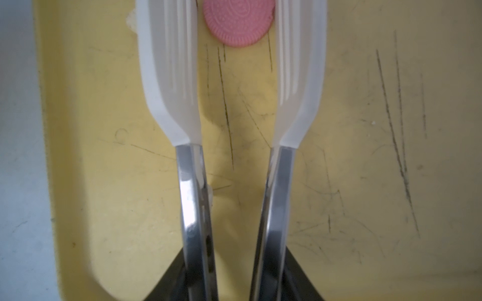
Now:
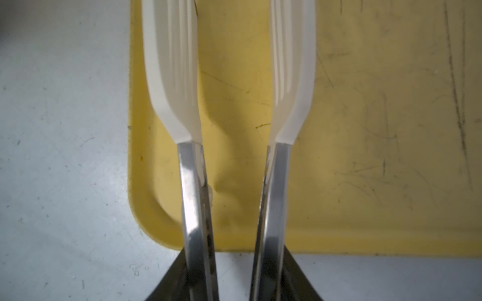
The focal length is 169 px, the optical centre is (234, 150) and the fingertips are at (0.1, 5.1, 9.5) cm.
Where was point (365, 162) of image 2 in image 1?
[309, 221]
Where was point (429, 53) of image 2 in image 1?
[365, 104]
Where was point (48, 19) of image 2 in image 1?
out of view
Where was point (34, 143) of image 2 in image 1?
out of view
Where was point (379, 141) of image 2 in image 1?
[322, 198]
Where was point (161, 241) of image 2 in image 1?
out of view
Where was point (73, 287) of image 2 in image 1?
out of view
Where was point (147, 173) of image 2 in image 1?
[83, 256]
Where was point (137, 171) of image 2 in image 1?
[67, 255]
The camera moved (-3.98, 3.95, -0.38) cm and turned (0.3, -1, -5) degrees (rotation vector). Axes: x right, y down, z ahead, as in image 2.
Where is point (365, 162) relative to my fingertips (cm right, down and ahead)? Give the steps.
Match in image 1: (309, 221)
Lens distortion: small
Without the rotation = (309, 221) rotated by (-0.3, 1, 5) degrees = (306, 229)
Shift in y = 229 − 162 = 67 px
Pixels from centre = 229 − 150 = 79 px
Depth = (focal length × move down − pixels from centre × move ahead) ÷ shift = (169 × 3.95 − 79 × (-0.38)) ÷ 67 = (667.55 − (-30.02)) ÷ 67 = 697.57 ÷ 67 = 10.4 cm
Right of the camera = (x − centre x) × depth ÷ focal length = (365 − 234) × 10.4 ÷ 169 = 8.1 cm
Down from the camera = (y − centre y) × depth ÷ focal length = (162 − 150) × 10.4 ÷ 169 = 0.7 cm
Offset = (right, down, depth) − fingertips = (8.1, 0.7, 10.4) − (0.1, 5.1, 9.5) = (8.0, -4.4, 0.9) cm
Is that point where the fingertips would close? no
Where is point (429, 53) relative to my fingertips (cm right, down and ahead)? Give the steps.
Match in image 1: (365, 104)
Lens distortion: small
Without the rotation = (365, 104) rotated by (-0.3, 1, 5) degrees = (373, 116)
Shift in y = 116 − 53 = 63 px
Pixels from centre = 116 − 150 = -34 px
Depth = (focal length × move down − pixels from centre × move ahead) ÷ shift = (169 × 3.95 − (-34) × (-0.38)) ÷ 63 = (667.55 − 12.92) ÷ 63 = 654.63 ÷ 63 = 10.4 cm
Right of the camera ≈ 12.1 cm
Down from the camera ≈ -5.6 cm
Offset = (right, down, depth) − fingertips = (12.1, -5.6, 10.4) − (0.1, 5.1, 9.5) = (12.0, -10.7, 0.9) cm
Is that point where the fingertips would close? no
